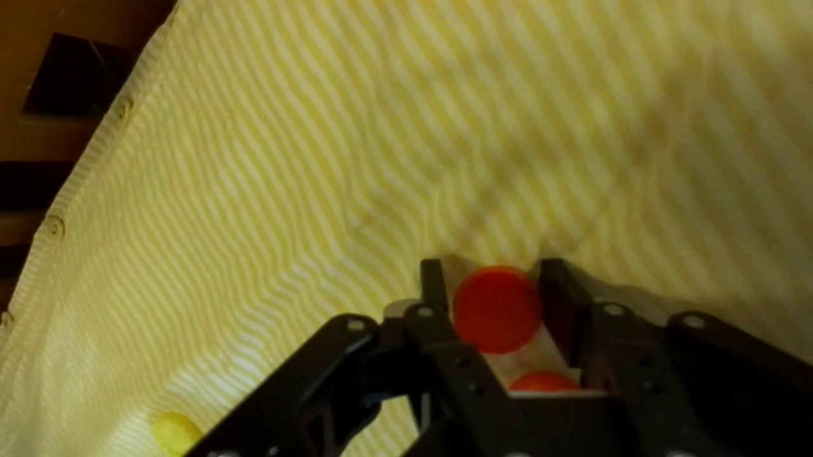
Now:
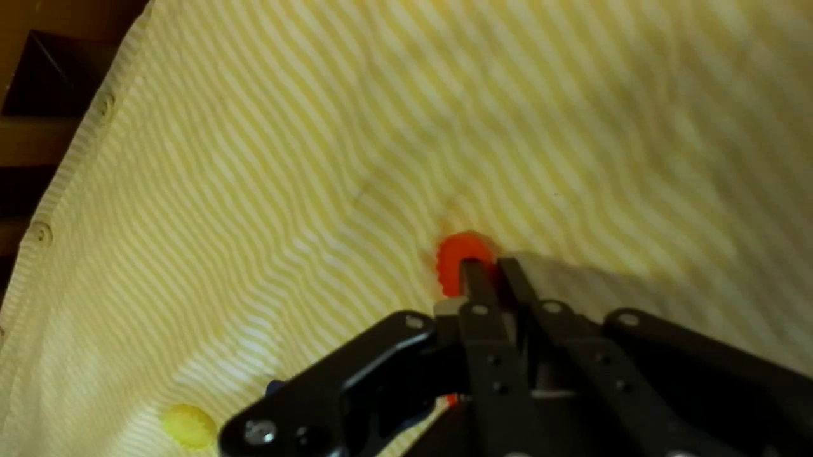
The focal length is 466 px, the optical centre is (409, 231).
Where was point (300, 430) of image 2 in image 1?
on the gripper
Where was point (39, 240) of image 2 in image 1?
[52, 233]
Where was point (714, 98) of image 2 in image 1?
[734, 167]
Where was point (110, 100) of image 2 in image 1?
[129, 105]
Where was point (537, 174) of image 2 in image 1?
[540, 225]
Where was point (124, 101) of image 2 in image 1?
[141, 107]
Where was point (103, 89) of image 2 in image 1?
[122, 94]
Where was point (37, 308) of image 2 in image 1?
[45, 300]
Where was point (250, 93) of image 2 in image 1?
[260, 112]
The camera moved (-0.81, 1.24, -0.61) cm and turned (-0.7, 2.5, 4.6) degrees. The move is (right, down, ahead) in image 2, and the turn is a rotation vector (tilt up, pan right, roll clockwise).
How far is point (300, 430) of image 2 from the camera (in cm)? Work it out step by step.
In image 1: it moves with the camera, so can't triangulate
Depth: about 8.5 cm
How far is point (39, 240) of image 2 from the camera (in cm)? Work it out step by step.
In image 1: (52, 233)
Lens distortion: small
Without the rotation = (52, 233) rotated by (0.7, -2.5, -4.6) degrees = (20, 258)
Parallax in x = 20 - 39 = -19 px
Pixels from centre = 20 - 409 = -389 px
Depth = (focal length * move right - pixels from centre * move ahead) / parallax = (466 * (-0.81) - (-389) * (-0.61)) / (-19) = (-377.46 - 237.29) / (-19) = -614.75 / (-19) = 32.4 cm
